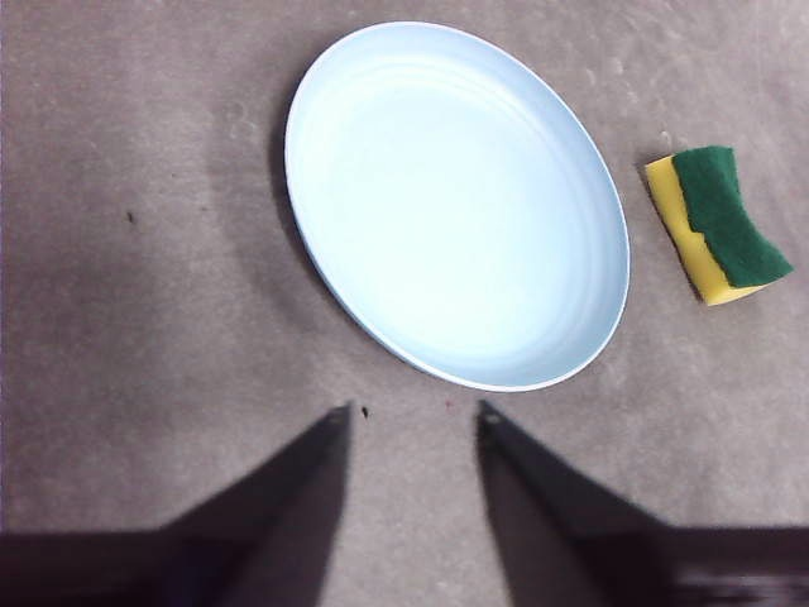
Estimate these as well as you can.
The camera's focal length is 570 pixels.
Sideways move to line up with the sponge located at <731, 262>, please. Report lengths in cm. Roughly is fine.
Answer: Close to 21 cm right.
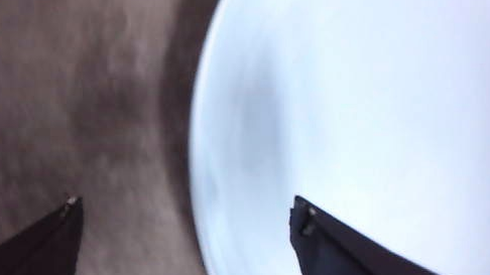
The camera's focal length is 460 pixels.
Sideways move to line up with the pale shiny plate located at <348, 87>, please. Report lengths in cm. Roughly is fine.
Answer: Close to 6 cm right.
